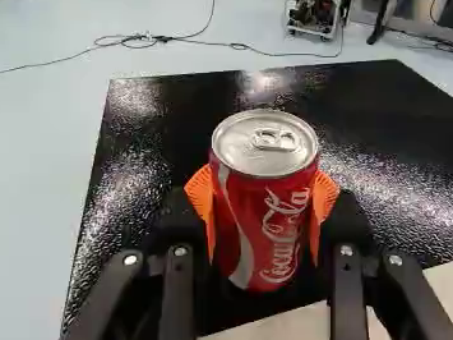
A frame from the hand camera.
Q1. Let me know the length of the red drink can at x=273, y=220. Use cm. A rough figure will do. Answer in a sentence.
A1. The actual length of the red drink can at x=273, y=220 is close to 12 centimetres.

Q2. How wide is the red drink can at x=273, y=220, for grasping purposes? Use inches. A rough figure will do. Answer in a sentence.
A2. From the image, the width of the red drink can at x=273, y=220 is estimated at 2 inches.

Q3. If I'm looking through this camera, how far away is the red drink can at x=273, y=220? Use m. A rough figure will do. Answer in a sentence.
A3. Seen from the camera, the red drink can at x=273, y=220 lies at a depth of 0.16 metres.

